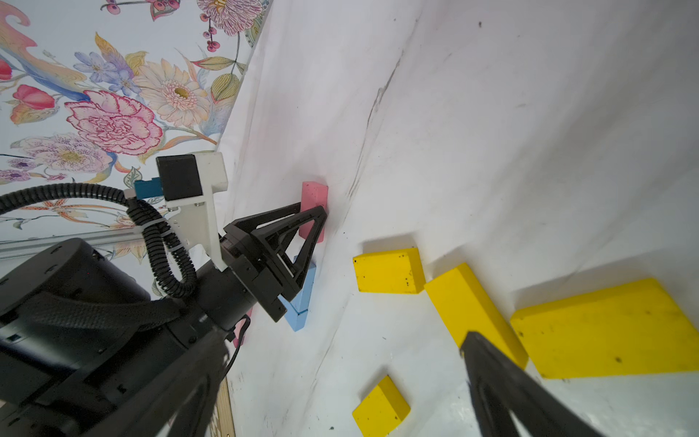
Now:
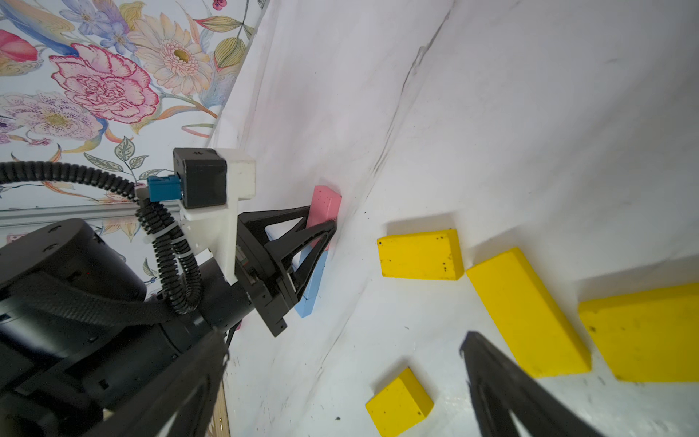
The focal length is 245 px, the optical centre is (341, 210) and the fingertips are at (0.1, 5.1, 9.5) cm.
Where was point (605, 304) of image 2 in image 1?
[531, 311]
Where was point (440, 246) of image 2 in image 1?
[403, 263]
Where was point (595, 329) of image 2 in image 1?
[522, 333]
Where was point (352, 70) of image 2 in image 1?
[327, 105]
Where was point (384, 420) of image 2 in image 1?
[368, 426]
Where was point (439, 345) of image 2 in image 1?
[410, 353]
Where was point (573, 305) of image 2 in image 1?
[511, 313]
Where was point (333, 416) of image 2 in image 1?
[328, 426]
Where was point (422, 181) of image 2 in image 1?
[387, 204]
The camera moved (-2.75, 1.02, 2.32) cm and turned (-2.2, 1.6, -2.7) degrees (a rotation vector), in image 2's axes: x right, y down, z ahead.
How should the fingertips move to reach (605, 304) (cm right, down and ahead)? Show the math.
Match in image 1: (531, 311)
Lens distortion: small
With the camera's turn undone = (531, 311) rotated by (2.2, -1.6, 2.7) degrees = (513, 307)
Disparity in x = 513 - 605 = -92 px
Pixels from centre = 513 - 341 = 172 px
Depth = (focal length * move right - pixels from centre * move ahead) / disparity = (245 * (-2.75) - 172 * 2.32) / (-92) = (-673.75 - 399.04) / (-92) = -1072.79 / (-92) = 11.7 cm
Right of the camera ~ 12.7 cm
Down from the camera ~ 4.2 cm
From the fingertips = (right, down, depth) - fingertips = (12.7, 4.2, 11.7) - (0.1, 5.1, 9.5) = (12.6, -0.9, 2.2) cm
Would closing now pinch that exact spot? no
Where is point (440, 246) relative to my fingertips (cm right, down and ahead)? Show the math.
Match in image 1: (403, 263)
Lens distortion: small
With the camera's turn undone = (403, 263) rotated by (2.2, -1.6, 2.7) degrees = (393, 256)
Disparity in x = 393 - 440 = -47 px
Pixels from centre = 393 - 341 = 52 px
Depth = (focal length * move right - pixels from centre * move ahead) / disparity = (245 * (-2.75) - 52 * 2.32) / (-47) = (-673.75 - 120.64) / (-47) = -794.39 / (-47) = 16.9 cm
Right of the camera ~ 6.9 cm
Down from the camera ~ 2.3 cm
From the fingertips = (right, down, depth) - fingertips = (6.9, 2.3, 16.9) - (0.1, 5.1, 9.5) = (6.8, -2.8, 7.4) cm
Would closing now pinch that exact spot? no
